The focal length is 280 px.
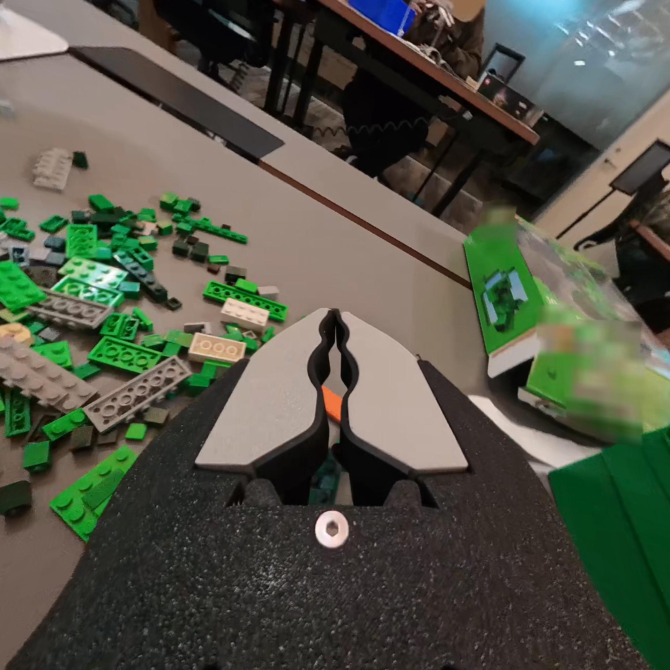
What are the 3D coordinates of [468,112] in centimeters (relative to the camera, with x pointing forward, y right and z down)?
(123.4, 58.8, -97.7)

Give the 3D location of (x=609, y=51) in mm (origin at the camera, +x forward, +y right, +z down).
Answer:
(2408, 2348, -2429)

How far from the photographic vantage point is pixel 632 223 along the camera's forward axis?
1896 millimetres

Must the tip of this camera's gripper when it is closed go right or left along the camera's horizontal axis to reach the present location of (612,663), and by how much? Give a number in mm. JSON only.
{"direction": "right", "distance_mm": 38}

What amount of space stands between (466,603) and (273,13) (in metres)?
2.507

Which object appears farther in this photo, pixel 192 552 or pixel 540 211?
pixel 540 211

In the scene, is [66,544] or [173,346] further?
[173,346]

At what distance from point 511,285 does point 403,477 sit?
0.337 metres

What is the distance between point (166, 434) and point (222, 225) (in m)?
0.241

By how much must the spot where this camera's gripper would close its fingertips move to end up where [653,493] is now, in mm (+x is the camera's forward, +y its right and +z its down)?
(34, 201, 109)

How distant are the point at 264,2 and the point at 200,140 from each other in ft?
5.178

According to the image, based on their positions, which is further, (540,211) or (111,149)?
(540,211)

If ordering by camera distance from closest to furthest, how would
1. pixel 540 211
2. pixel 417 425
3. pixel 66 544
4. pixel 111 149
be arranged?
pixel 417 425
pixel 66 544
pixel 111 149
pixel 540 211

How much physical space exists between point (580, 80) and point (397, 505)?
4.095 m

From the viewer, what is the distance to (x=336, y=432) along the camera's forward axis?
194mm

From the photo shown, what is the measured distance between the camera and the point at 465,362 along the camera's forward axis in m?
0.297

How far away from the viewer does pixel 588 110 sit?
267.3 centimetres

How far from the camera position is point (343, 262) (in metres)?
0.315

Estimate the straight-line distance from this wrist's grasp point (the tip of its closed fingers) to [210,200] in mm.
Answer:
227

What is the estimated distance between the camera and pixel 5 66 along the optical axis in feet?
0.900

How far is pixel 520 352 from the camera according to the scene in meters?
0.265

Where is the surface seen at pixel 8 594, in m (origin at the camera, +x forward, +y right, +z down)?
(0.105, -0.122, 0.097)

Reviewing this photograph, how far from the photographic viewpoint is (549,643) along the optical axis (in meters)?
0.038

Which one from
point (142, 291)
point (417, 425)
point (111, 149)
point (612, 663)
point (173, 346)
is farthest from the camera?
point (111, 149)

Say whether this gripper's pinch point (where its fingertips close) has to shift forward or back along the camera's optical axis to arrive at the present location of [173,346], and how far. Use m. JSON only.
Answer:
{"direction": "forward", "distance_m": 0.032}

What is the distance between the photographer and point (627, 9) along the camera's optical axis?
2.242 meters

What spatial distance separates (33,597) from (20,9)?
0.614 metres
